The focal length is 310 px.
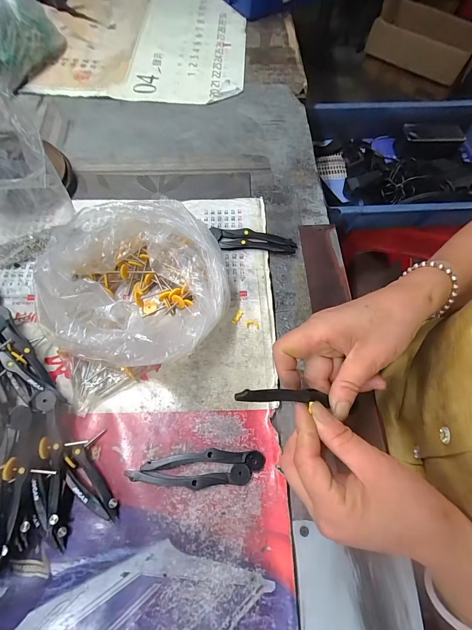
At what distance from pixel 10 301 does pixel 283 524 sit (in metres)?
0.369

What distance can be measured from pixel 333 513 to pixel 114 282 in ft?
1.016

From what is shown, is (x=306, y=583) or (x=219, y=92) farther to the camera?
(x=219, y=92)

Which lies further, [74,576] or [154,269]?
[154,269]

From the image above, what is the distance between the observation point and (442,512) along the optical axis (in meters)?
0.196

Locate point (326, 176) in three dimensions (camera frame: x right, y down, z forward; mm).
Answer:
(196, -298, 670)

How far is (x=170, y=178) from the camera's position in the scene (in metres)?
0.438

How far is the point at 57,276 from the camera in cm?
28.6

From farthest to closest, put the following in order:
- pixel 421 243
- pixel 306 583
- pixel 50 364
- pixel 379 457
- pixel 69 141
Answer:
pixel 421 243
pixel 69 141
pixel 50 364
pixel 306 583
pixel 379 457

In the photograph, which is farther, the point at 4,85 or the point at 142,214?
the point at 4,85

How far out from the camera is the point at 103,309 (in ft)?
0.912

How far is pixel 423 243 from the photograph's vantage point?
25.38 inches

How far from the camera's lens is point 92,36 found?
0.553 metres

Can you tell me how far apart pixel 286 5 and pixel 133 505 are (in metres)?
0.911

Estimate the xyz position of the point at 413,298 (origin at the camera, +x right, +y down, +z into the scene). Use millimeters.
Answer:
(142, -13, 249)

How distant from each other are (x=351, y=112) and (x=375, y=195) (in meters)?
0.204

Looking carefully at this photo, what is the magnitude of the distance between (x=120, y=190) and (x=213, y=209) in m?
0.131

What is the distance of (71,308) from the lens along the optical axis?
0.281 metres

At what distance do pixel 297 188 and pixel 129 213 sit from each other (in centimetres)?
23.6

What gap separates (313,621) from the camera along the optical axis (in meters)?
0.241

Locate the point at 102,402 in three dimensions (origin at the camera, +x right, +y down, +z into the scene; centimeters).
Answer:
(-13.4, 8.8, 31.2)

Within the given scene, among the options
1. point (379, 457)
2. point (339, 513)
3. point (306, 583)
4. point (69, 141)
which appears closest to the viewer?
point (339, 513)

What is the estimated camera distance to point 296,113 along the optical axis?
0.503 metres
